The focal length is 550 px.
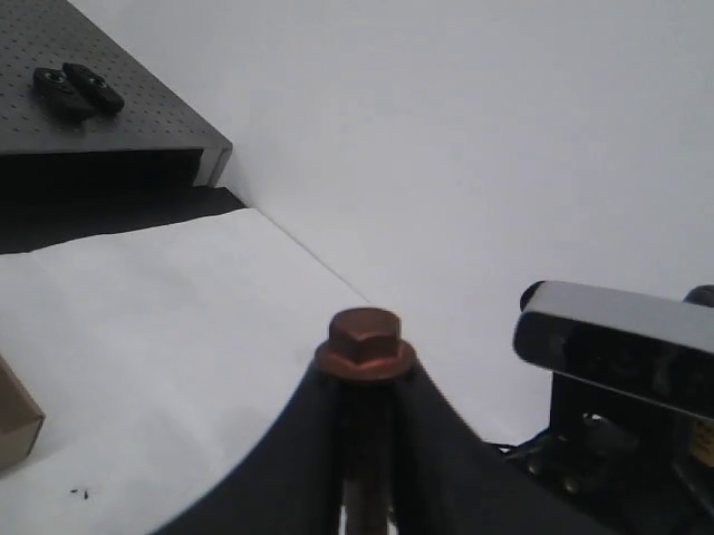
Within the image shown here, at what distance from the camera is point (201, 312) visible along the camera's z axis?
62.6 cm

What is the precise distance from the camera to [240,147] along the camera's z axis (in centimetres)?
86.4

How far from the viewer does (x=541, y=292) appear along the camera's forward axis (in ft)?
0.718

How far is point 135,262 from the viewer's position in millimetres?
634

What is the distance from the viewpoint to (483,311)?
72.5cm

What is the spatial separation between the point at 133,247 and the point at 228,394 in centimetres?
22.0

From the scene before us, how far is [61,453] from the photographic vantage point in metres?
0.427

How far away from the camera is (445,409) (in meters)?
0.091

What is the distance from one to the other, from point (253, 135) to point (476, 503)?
0.824 metres

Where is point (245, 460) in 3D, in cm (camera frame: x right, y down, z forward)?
(-1.6, 3.1, 7.8)

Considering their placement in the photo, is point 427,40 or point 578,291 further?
point 427,40

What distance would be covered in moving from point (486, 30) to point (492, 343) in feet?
1.284

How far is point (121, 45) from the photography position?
93.8cm

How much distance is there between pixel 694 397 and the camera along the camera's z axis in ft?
0.625

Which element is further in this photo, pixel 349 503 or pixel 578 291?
pixel 578 291

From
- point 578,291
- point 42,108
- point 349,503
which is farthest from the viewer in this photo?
point 42,108

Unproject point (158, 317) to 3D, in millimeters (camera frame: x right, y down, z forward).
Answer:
(-211, 78, 588)

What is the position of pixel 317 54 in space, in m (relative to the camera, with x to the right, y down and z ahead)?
(-0.056, -0.261, 0.760)

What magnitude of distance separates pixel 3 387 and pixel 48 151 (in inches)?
12.15

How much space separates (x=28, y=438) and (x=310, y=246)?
495 millimetres

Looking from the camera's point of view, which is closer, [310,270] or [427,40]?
[427,40]

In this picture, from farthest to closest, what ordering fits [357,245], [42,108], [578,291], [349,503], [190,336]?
[357,245]
[42,108]
[190,336]
[578,291]
[349,503]

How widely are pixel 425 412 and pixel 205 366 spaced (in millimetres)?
517
